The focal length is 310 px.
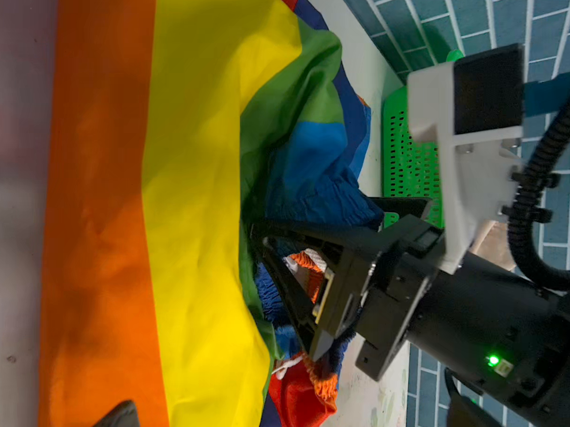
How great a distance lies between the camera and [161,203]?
0.129 meters

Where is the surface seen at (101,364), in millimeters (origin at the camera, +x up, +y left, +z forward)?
(-55, 72, 123)

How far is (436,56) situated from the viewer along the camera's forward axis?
50.2cm

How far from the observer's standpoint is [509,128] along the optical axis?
0.106 m

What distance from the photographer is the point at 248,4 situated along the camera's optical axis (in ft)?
0.514

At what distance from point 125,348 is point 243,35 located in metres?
0.137

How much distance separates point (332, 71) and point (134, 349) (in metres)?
0.174

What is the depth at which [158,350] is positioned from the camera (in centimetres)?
12.8

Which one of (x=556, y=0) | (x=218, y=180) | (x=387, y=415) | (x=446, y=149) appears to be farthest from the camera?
(x=387, y=415)

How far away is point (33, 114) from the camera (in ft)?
0.444

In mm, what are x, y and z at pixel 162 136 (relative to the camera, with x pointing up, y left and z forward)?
(29, 50, 131)

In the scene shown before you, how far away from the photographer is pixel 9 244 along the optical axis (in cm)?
13.0

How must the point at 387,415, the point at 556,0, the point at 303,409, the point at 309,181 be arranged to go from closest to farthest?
the point at 309,181 → the point at 303,409 → the point at 556,0 → the point at 387,415

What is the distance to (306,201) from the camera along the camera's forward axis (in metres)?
0.192

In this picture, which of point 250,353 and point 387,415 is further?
point 387,415

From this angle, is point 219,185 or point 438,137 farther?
point 219,185

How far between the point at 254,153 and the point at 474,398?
28.86 inches

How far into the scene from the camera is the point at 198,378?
0.456 feet

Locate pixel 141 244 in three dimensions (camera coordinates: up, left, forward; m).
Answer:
(-0.012, 0.057, 0.126)

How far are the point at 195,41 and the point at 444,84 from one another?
0.103 m

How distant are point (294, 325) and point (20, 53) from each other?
167mm

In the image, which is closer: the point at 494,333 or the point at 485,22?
the point at 494,333

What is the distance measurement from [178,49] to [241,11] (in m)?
0.039
